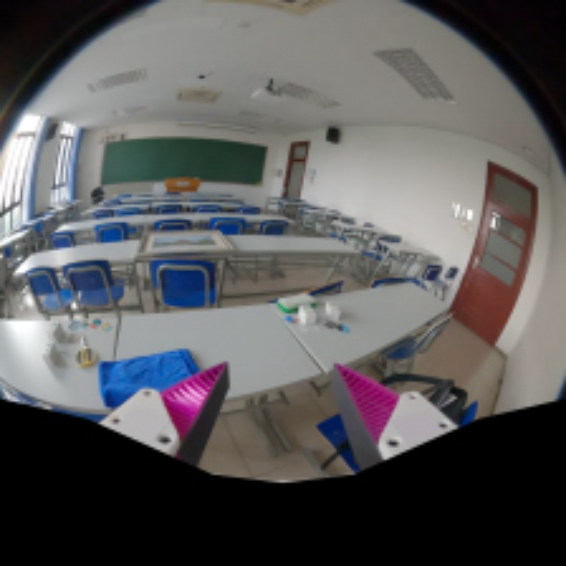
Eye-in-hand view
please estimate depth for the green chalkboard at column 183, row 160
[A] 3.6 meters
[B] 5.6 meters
[B]
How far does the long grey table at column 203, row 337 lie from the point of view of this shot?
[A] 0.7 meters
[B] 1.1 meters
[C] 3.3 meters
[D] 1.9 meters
[A]
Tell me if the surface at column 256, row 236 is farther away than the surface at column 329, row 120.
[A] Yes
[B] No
[B]
